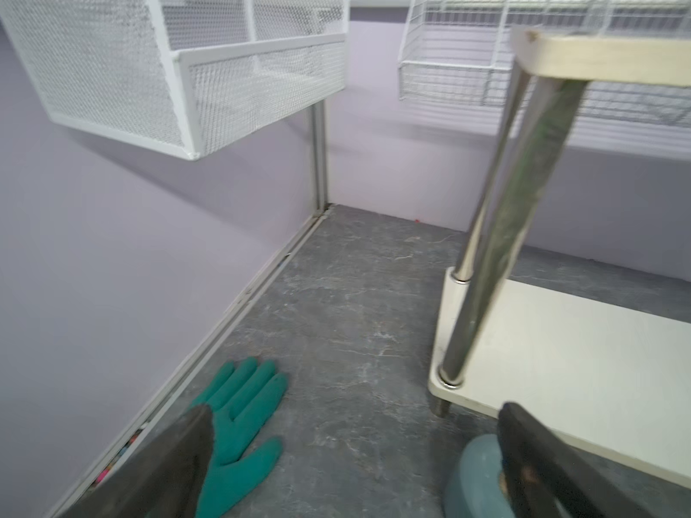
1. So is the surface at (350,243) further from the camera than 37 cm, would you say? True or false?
true
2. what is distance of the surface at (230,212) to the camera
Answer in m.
0.482 m
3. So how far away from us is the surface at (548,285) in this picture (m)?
0.512 m
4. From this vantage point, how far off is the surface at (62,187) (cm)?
27.4 cm
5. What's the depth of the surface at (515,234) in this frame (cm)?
20.6 cm
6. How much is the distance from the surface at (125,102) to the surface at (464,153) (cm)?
55.1 cm
